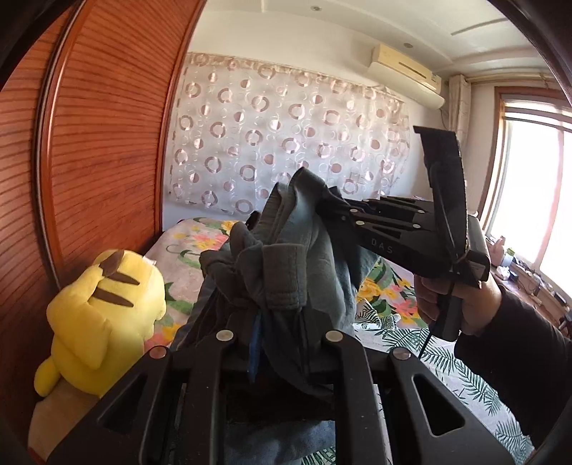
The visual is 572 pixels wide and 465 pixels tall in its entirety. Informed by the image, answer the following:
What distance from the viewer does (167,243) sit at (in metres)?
0.843

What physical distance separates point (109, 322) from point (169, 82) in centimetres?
94.3

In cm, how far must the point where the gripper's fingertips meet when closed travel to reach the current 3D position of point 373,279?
104.4

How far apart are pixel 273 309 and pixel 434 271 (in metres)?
0.125

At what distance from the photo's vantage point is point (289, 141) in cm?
170.2

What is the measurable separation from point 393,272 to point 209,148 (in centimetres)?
165.4

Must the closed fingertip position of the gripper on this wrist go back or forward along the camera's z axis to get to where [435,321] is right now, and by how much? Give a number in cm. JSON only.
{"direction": "forward", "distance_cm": 3.9}

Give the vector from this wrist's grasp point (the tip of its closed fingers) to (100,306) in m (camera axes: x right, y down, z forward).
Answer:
(-0.341, 0.091, 0.171)

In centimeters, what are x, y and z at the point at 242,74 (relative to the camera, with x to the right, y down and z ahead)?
(-31.5, -137.8, 144.0)

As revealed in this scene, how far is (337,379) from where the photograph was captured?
6.3 cm

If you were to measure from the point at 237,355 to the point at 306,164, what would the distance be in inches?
73.36

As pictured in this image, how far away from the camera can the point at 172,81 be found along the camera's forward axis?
2.319 ft

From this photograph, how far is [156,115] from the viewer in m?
0.704

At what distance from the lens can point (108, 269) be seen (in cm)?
34.8

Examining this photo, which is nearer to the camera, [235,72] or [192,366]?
[192,366]

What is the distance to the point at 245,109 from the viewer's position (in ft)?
5.141

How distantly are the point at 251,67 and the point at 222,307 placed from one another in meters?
1.979

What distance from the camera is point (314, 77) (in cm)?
148.1

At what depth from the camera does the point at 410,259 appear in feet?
0.462

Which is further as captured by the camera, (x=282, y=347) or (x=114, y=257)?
(x=114, y=257)

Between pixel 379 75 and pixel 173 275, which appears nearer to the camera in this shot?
pixel 173 275

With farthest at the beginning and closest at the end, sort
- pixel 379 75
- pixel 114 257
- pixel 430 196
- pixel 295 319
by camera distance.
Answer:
pixel 430 196
pixel 379 75
pixel 114 257
pixel 295 319

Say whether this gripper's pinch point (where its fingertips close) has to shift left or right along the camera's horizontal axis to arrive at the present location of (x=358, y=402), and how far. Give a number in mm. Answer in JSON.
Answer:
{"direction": "right", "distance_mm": 22}

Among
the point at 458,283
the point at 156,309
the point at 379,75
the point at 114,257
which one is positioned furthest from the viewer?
the point at 379,75

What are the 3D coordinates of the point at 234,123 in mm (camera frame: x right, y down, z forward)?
(-372, -952, 1606)

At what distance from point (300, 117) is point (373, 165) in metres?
0.765

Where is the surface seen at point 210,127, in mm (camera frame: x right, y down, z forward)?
(-581, -932, 1599)
